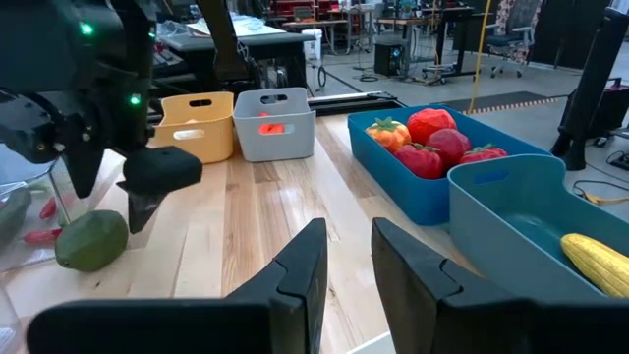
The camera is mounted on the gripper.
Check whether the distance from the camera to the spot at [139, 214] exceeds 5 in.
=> yep
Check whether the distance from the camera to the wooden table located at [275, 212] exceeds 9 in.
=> yep
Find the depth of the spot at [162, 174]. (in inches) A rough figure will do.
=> around 11 in
